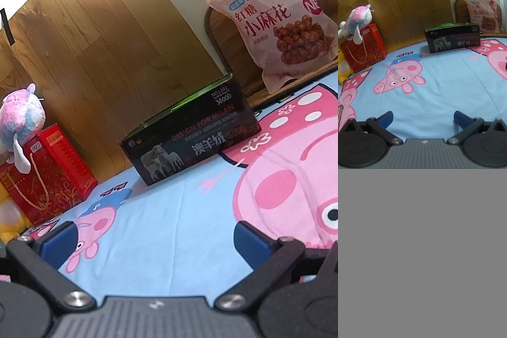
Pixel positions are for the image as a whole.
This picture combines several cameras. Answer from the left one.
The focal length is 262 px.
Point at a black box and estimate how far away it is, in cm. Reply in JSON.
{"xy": [193, 144], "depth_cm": 36.9}
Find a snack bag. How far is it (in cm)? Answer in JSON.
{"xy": [280, 32], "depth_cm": 38.7}
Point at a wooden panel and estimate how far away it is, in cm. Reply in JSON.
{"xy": [98, 53], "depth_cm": 56.2}
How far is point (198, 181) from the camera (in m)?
0.32
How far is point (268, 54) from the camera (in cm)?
42.3
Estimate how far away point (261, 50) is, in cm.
42.7
